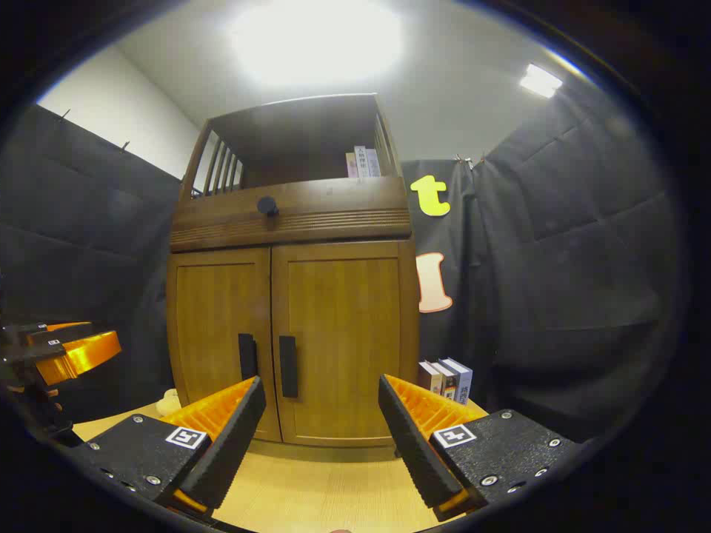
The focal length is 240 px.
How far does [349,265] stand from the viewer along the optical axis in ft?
1.414

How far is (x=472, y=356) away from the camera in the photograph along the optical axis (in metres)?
0.953

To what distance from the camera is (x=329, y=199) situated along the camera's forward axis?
1.496 feet

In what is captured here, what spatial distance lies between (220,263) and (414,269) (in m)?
0.379

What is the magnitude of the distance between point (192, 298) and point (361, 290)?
35.3cm

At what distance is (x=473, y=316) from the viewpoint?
992mm

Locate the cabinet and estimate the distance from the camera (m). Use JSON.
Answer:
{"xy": [292, 295], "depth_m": 0.421}

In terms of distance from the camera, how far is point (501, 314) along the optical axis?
0.828 metres

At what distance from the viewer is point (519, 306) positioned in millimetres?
743

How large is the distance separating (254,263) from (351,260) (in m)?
0.187

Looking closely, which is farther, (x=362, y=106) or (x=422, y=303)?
(x=422, y=303)

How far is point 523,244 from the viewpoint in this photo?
2.495 feet

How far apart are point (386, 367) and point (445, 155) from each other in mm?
1385

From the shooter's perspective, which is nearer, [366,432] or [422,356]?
[366,432]

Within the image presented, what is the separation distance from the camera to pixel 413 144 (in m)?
1.297

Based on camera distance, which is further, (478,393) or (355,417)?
(478,393)

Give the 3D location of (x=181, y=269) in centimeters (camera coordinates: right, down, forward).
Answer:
(-37.8, 0.6, 41.7)

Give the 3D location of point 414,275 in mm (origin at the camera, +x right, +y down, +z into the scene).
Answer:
(108, 19, 423)
